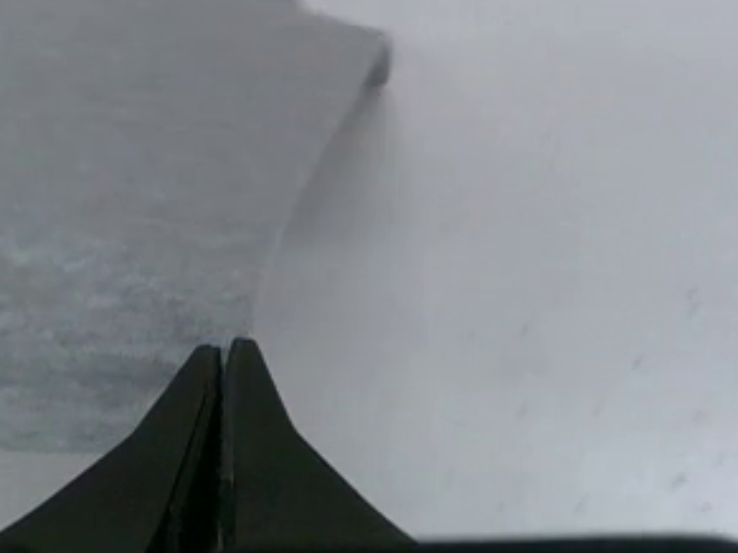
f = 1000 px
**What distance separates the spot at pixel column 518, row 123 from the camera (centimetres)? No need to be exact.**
Around 53 centimetres

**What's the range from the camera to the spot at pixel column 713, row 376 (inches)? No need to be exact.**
Around 18 inches

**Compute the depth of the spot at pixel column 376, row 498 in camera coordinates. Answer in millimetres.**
Around 468 millimetres

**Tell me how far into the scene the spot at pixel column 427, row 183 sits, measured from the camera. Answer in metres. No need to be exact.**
Around 0.53 metres

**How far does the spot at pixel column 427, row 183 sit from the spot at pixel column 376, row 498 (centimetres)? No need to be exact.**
Around 16 centimetres

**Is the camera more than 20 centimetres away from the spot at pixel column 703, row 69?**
Yes

